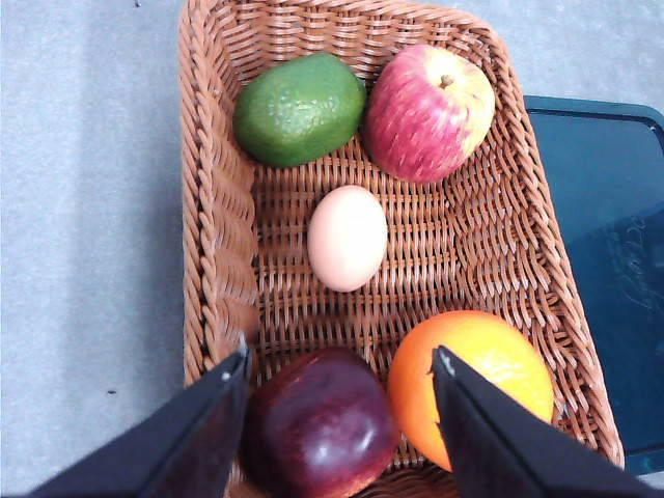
open gripper how much for the egg located at (347, 233) (inches)? Just the number.
Answer: 1.7
Does the green fruit located at (298, 111) fit in 1 inch of space side to side? True or false?
Answer: False
How much jaw opening does the red-yellow apple located at (430, 114) require (inches)? Just the number.
Answer: 2.6
How long is the green fruit located at (298, 111) physically (inches)? Just the number.
Answer: 3.0
Tell me: the wicker basket located at (475, 243) or the red-yellow apple located at (430, 114), which is nearer the camera?
Answer: red-yellow apple
